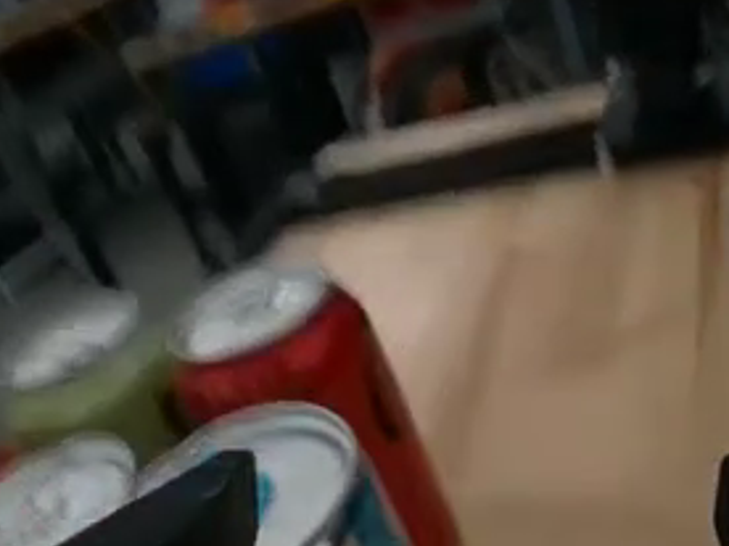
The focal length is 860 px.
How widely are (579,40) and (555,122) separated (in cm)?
255.2

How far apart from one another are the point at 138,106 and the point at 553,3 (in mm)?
1916

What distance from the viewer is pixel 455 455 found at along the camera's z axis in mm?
436

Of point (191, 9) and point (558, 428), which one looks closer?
point (558, 428)

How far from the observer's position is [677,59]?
62.7cm

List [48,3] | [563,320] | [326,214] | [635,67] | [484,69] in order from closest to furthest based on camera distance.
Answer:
[563,320] → [635,67] → [326,214] → [484,69] → [48,3]

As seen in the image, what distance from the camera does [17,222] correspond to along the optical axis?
386.7cm

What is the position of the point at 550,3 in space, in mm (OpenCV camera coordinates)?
(674, -963, 3128)

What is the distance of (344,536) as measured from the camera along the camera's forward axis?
0.488ft

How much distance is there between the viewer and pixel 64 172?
390.0 centimetres

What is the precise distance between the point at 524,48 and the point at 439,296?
291.4 cm

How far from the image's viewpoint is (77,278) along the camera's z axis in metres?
3.669

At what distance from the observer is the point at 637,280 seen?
1.697 ft

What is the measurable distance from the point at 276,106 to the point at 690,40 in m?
2.395

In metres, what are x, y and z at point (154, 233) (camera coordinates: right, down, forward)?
(-0.904, -0.164, 3.807)

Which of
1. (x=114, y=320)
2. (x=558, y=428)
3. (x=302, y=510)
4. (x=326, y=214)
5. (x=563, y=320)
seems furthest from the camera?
(x=326, y=214)

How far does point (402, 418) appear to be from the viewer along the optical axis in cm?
28.3

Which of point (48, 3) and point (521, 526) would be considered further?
point (48, 3)

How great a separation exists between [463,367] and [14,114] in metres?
3.555

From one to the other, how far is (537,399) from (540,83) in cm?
303.1

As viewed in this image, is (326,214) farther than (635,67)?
Yes

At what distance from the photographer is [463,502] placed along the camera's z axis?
0.339 meters

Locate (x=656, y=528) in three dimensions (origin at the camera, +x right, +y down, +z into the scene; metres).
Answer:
(0.103, 0.090, 0.289)
